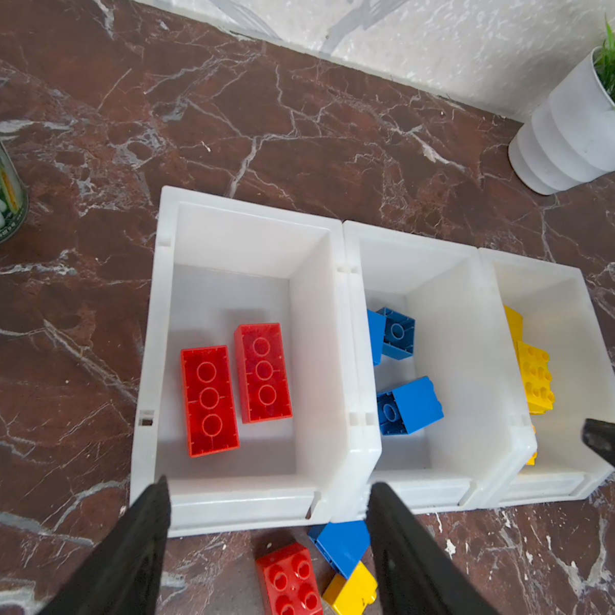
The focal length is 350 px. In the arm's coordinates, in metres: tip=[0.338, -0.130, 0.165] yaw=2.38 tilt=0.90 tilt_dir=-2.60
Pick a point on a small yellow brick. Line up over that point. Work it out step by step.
Small yellow brick: pixel (350, 594)
Spot straight below the gripper: (196, 481)
Offset right in the picture ≈ 0.106 m
Offset up in the picture ≈ -0.065 m
Picture right, in the arm's axes = (cos(yaw), sin(yaw)) = (cos(2.38), sin(2.38)) = (-0.724, 0.690)
Picture up, in the arm's axes = (-sin(yaw), cos(yaw)) = (-0.690, -0.724)
Move = offset right × picture right + offset up × picture up = 0.106 × (-0.724, 0.690) + (-0.065) × (-0.690, -0.724) = (-0.032, 0.120) m
Target = tip + move = (0.338, -0.130) + (-0.032, 0.120) = (0.306, -0.010) m
Length of the move = √((-0.032)² + 0.120²) = 0.124 m
Lined up before moving (within 0.02 m)? 0.124 ≥ 0.02, so no
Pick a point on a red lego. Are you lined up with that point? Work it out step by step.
Red lego: pixel (261, 370)
Spot straight below the gripper: (196, 481)
Offset right in the picture ≈ 0.042 m
Offset up in the picture ≈ 0.068 m
Picture right, in the arm's axes = (cos(yaw), sin(yaw)) = (cos(2.38), sin(2.38)) = (-0.724, 0.690)
Picture up, in the arm's axes = (-sin(yaw), cos(yaw)) = (-0.690, -0.724)
Move = offset right × picture right + offset up × picture up = 0.042 × (-0.724, 0.690) + 0.068 × (-0.690, -0.724) = (-0.077, -0.020) m
Target = tip + move = (0.338, -0.130) + (-0.077, -0.020) = (0.261, -0.150) m
Length of the move = √((-0.077)² + (-0.020)²) = 0.080 m
Lined up (within 0.02 m)? 0.080 ≥ 0.02, so no
